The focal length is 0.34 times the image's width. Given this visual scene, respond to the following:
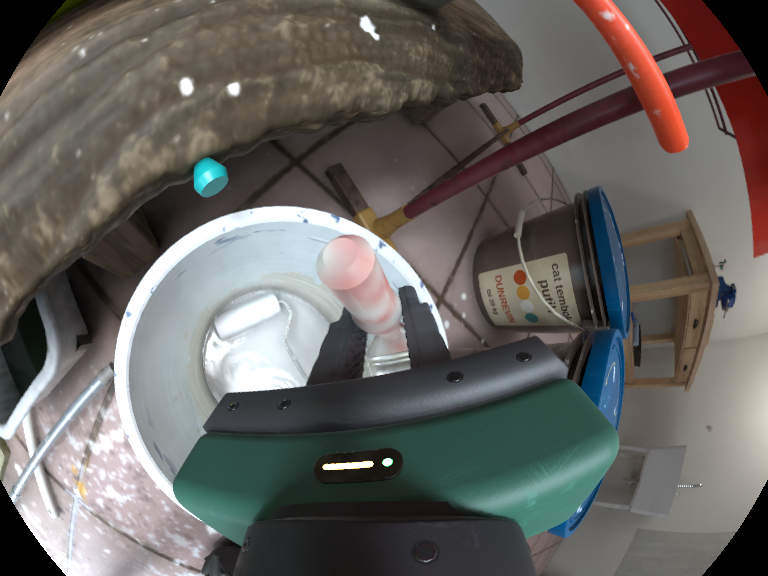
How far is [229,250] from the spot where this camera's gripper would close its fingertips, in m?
0.139

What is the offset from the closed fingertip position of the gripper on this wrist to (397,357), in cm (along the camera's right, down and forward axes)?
(1.2, 4.2, 1.8)

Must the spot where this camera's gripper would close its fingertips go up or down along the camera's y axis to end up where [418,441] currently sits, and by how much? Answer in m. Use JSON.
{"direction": "down", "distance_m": 0.018}

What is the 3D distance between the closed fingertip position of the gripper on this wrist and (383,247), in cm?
6.9

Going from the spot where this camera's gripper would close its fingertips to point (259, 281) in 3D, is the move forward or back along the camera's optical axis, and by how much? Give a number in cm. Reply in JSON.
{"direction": "forward", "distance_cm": 12.6}

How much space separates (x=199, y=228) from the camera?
0.151 m

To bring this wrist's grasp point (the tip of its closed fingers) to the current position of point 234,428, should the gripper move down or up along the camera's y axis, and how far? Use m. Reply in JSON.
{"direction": "down", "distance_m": 0.028}

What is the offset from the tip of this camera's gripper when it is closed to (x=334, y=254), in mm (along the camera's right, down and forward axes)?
(-15, -25, -103)

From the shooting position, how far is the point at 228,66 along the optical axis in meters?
0.084

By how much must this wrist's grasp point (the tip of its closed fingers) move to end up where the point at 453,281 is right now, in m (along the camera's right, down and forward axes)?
(0.163, -0.029, 0.404)

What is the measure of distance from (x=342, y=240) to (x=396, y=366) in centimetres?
14.8

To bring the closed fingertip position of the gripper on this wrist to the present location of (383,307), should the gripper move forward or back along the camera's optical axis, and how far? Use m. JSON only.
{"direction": "back", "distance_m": 0.072}

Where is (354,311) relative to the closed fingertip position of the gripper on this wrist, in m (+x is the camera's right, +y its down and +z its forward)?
(-0.012, -0.004, -0.078)

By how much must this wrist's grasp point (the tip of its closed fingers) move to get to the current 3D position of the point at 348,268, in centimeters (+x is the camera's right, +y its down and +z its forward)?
(-1.0, -2.0, -10.5)

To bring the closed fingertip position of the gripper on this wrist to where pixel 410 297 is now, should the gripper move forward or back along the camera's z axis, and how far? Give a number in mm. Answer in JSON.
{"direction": "back", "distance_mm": 29}

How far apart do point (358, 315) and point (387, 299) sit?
15 millimetres

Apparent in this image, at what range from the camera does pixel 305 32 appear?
9.9 centimetres

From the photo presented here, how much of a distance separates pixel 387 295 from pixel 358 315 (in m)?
0.016

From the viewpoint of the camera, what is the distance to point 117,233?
164 mm

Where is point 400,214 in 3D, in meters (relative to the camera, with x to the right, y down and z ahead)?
(0.026, -0.116, 0.398)
